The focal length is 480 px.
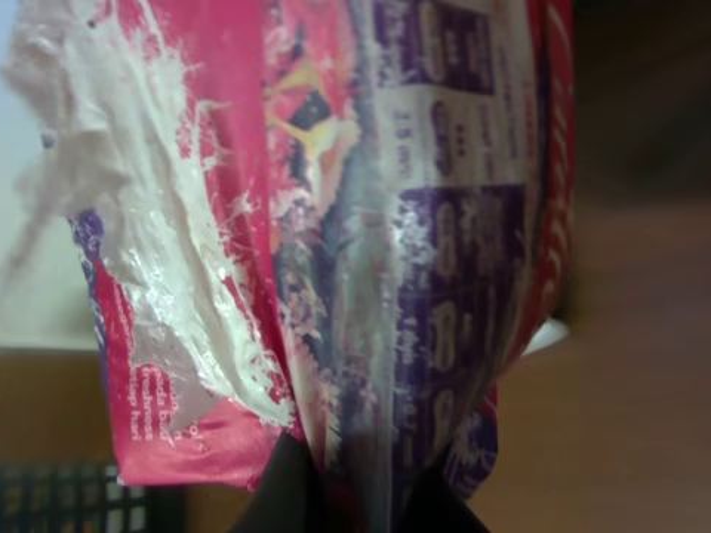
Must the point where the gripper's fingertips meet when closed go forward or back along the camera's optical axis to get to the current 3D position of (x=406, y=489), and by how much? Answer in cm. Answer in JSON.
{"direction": "back", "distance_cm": 3.4}

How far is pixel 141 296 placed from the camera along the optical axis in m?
0.101

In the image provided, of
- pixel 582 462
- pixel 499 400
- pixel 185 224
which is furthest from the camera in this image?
pixel 499 400

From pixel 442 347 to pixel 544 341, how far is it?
18.4cm

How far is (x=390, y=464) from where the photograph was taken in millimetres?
67

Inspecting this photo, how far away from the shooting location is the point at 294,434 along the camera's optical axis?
0.078 meters

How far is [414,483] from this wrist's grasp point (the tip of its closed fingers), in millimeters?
36

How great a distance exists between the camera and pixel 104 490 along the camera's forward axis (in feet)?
1.579

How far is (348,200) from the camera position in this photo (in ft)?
0.214

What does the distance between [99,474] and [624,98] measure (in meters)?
0.552

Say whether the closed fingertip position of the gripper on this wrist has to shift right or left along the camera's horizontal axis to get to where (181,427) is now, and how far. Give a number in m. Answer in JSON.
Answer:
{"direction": "left", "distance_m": 0.035}

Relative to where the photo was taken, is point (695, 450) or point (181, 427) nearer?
point (181, 427)

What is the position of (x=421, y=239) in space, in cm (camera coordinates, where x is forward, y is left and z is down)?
(6.1, -0.8, -0.3)

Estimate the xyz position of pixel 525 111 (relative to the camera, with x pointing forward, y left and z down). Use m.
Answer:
(0.066, -0.023, -0.021)

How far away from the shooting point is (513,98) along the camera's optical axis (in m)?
0.065

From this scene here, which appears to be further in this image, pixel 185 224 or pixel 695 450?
pixel 695 450

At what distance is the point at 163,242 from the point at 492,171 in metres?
0.066

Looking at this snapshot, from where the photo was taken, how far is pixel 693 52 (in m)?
0.196

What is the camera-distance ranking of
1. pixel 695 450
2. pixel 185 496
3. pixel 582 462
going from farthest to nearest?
pixel 185 496 > pixel 582 462 > pixel 695 450

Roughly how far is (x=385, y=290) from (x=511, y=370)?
197mm

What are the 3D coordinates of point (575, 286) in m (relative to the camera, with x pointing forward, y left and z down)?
(0.221, -0.100, 0.009)

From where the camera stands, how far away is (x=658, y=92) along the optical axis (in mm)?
204

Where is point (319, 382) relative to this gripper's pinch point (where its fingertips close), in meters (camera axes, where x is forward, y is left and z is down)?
(-0.023, 0.002, -0.017)

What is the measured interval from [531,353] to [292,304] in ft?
0.622

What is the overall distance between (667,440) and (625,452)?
17 millimetres

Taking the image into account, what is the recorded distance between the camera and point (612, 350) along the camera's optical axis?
20.5 cm

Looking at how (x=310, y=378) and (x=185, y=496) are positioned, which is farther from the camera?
(x=185, y=496)
